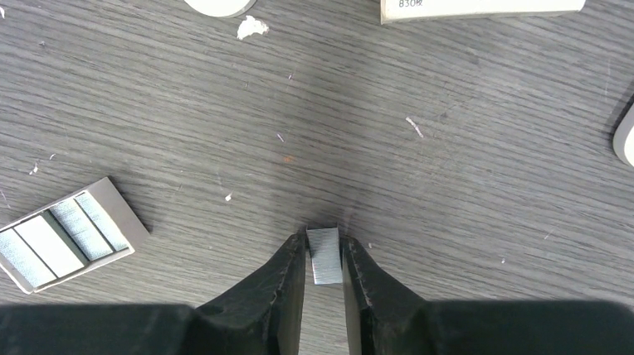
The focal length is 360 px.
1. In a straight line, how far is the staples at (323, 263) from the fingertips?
0.3 in
